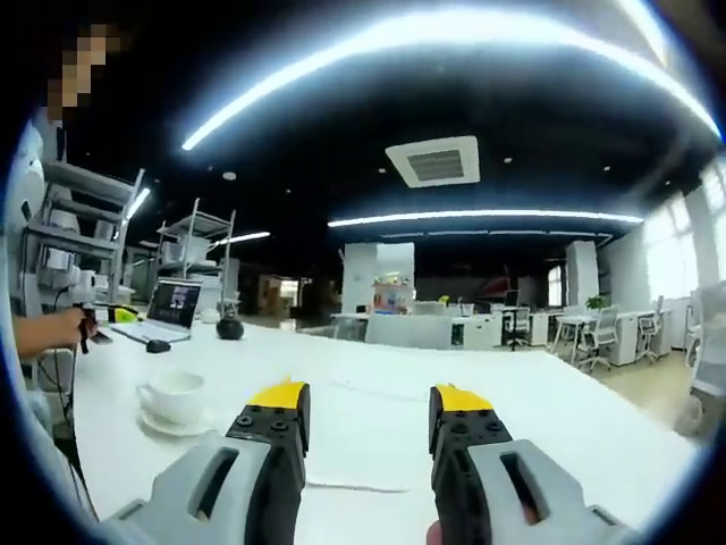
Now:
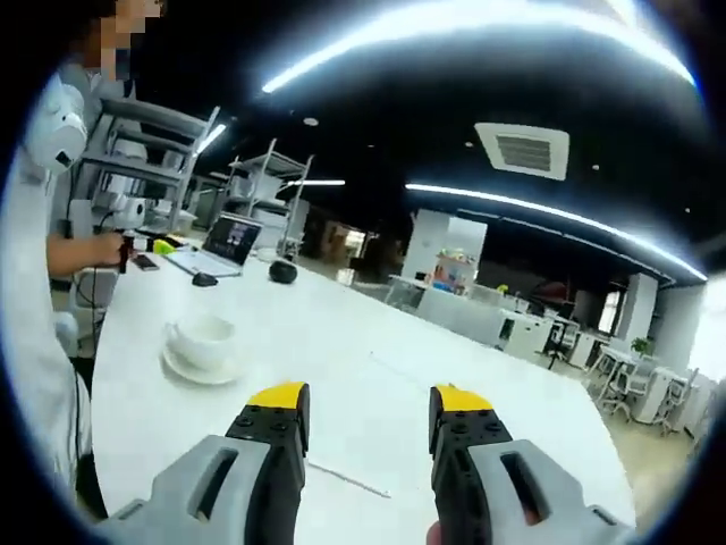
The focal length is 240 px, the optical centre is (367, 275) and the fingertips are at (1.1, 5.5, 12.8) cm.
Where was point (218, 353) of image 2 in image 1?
[194, 403]
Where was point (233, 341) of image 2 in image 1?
[205, 390]
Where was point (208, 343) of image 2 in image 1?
[183, 394]
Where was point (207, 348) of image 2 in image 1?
[182, 398]
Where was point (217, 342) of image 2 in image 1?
[191, 392]
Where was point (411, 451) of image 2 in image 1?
[402, 458]
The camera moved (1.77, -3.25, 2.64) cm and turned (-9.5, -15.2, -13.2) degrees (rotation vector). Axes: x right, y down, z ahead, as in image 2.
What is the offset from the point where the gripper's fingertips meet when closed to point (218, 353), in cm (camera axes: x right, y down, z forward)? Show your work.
Same point in image 1: (194, 403)
Lens distortion: too large to triangulate
Depth ≈ 27.4 cm
Right of the camera ≈ -20.8 cm
Down from the camera ≈ 11.0 cm
Offset = (right, down, depth) - fingertips = (-20.8, 11.0, 27.4) - (1.1, 5.5, 12.8) = (-21.9, 5.5, 14.6) cm
If I closed now, would that point be between the fingertips? no
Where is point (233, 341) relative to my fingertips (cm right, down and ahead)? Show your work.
Same point in image 1: (205, 390)
Lens distortion: too large to triangulate
Depth ≈ 29.8 cm
Right of the camera ≈ -19.5 cm
Down from the camera ≈ 9.6 cm
Offset = (right, down, depth) - fingertips = (-19.5, 9.6, 29.8) - (1.1, 5.5, 12.8) = (-20.6, 4.1, 17.0) cm
If I closed now, would that point be between the fingertips? no
